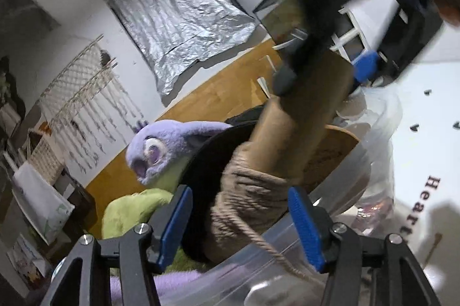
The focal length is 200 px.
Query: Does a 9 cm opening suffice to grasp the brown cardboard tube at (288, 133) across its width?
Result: Yes.
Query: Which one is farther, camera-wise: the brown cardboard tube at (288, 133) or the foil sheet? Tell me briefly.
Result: The foil sheet, by depth.
